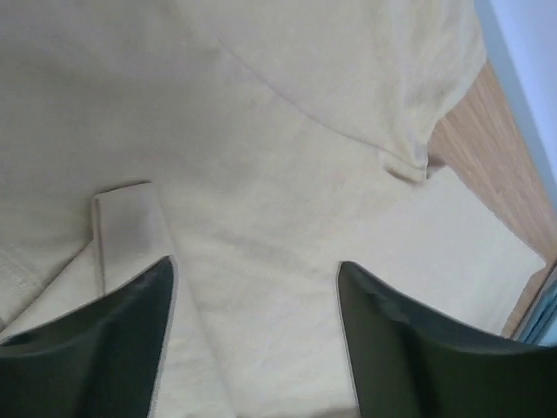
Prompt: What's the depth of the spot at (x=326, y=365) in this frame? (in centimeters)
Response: Roughly 29.5 cm from the viewpoint.

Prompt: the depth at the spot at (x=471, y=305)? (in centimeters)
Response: Its depth is about 44.0 cm.

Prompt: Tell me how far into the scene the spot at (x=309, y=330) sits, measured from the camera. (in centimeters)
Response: Around 26.6 cm.

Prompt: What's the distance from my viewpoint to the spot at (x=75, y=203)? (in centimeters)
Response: It's about 14.5 cm away.

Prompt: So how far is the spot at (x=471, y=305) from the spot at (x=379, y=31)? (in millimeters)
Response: Somewhere around 345 mm.

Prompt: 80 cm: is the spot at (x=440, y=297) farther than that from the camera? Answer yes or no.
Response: no

